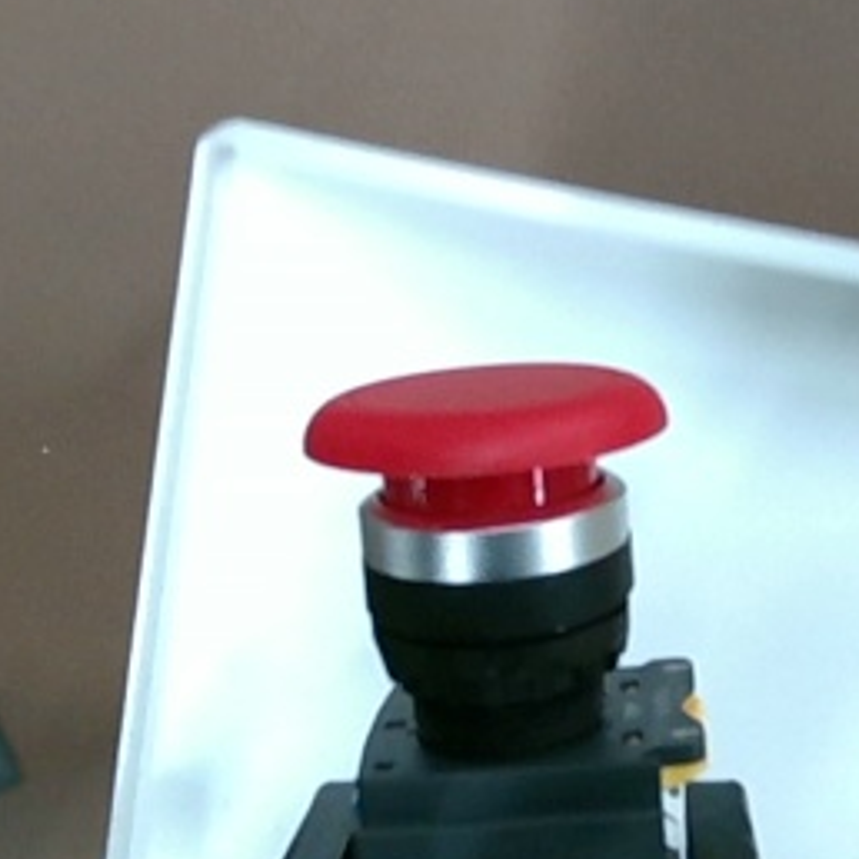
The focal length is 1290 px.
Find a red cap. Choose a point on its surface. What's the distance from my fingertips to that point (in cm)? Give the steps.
Where the fingertips would meet: at (528, 847), depth ≈ 16.4 cm
Red cap: at (491, 427), depth ≈ 13.6 cm
Forward = object depth − fingertip depth = 13.6 − 16.4 = -2.8 cm
Right of the fingertips ≈ -0.2 cm
Down from the fingertips ≈ -5.5 cm
Total distance = √(forward² + right² + down²) = √((-2.8)² + (-0.2)² + (-5.5)²) = 6.2 cm
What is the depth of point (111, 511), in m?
0.415
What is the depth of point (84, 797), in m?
0.436
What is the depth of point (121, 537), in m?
0.416
